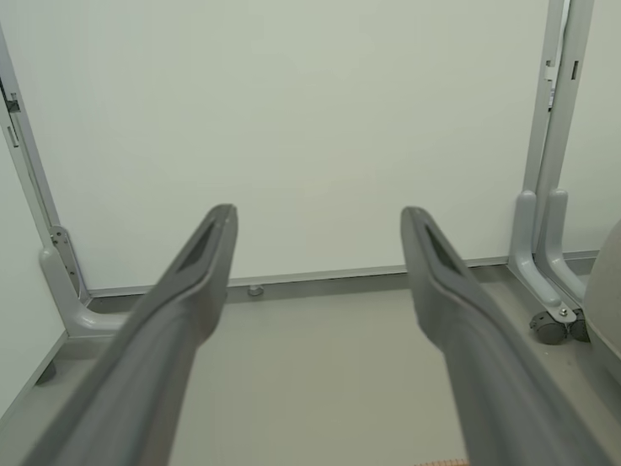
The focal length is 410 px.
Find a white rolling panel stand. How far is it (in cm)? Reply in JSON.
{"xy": [300, 44], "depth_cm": 71.3}
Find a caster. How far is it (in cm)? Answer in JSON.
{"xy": [547, 329], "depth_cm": 76.1}
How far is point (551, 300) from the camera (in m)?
0.78
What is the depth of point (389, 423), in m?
0.65
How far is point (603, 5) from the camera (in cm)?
71.7
